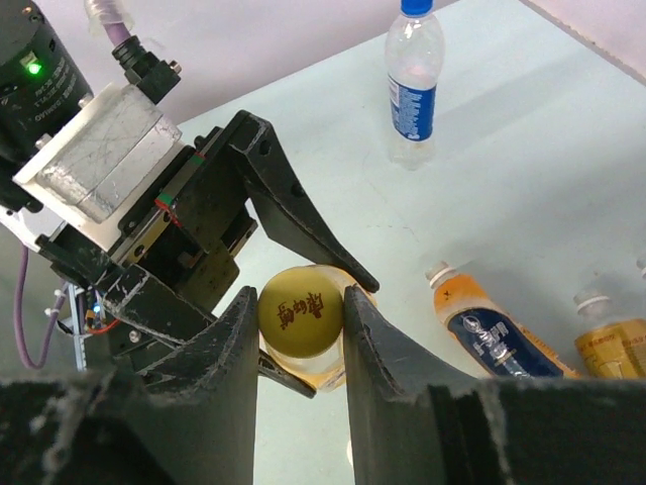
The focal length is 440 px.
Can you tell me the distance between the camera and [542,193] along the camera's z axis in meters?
0.549

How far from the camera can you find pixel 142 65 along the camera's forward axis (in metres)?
0.147

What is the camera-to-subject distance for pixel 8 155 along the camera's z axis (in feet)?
0.647

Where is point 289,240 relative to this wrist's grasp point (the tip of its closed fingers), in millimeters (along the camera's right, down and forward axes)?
(-13, -19, 103)

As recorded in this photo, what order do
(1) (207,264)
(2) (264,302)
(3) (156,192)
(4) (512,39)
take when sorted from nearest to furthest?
(2) (264,302) < (3) (156,192) < (1) (207,264) < (4) (512,39)

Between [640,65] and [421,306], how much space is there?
1.613ft

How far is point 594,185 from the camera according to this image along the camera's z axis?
54.6cm

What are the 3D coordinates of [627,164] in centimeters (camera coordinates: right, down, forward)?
(38.0, -9.8, 55.5)

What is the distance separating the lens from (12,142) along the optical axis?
192 millimetres

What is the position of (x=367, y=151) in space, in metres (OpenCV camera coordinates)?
(0.063, -0.131, 0.627)

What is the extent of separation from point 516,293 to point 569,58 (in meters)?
0.411

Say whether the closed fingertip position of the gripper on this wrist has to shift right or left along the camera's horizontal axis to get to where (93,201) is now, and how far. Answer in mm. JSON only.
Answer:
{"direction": "left", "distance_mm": 64}

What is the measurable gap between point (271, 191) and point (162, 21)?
557 mm

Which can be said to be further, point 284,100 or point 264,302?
point 284,100

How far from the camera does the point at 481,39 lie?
2.350 ft

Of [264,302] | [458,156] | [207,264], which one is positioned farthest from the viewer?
[458,156]

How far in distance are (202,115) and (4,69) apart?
1.934 feet

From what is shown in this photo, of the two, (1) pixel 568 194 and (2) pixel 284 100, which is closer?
(1) pixel 568 194

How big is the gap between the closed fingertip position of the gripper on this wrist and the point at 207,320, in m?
0.073

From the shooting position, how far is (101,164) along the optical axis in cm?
13.1

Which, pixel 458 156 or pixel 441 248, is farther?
pixel 458 156

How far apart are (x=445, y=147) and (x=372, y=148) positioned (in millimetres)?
100

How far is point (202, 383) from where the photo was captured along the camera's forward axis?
0.070m

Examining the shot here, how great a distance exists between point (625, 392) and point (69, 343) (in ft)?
2.040

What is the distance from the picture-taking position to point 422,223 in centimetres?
55.2

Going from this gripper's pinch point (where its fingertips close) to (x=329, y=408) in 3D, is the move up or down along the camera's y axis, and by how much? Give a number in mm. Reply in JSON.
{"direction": "down", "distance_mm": 155}

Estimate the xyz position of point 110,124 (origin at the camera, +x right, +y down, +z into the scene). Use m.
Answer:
(-0.066, -0.037, 0.132)
